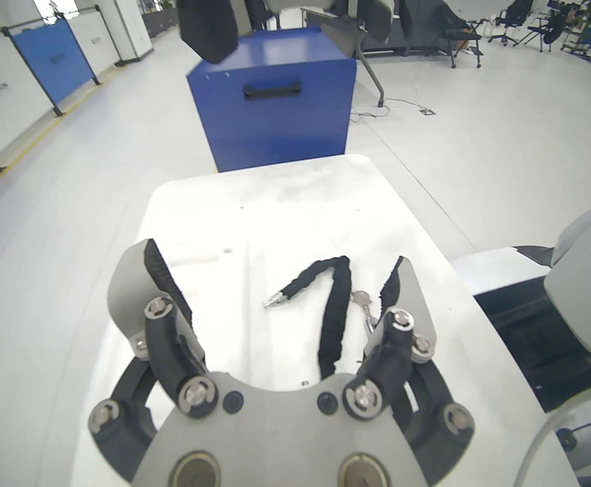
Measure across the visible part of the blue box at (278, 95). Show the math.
True span ≈ 40.2 cm
Edges: (196, 108), (354, 84)
Span in the image = √((354 - 196)² + (108 - 84)²) = 160 px
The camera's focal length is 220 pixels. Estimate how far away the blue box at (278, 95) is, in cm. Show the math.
Depth = focal length × true span / span in the image = 220 × 40.2 / 160 = 55.3 cm
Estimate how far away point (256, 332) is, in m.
0.332
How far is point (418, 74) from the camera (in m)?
2.749
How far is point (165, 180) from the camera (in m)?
1.661
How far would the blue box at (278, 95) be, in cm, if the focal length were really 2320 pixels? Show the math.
Depth = focal length × true span / span in the image = 2320 × 40.2 / 160 = 582.9 cm
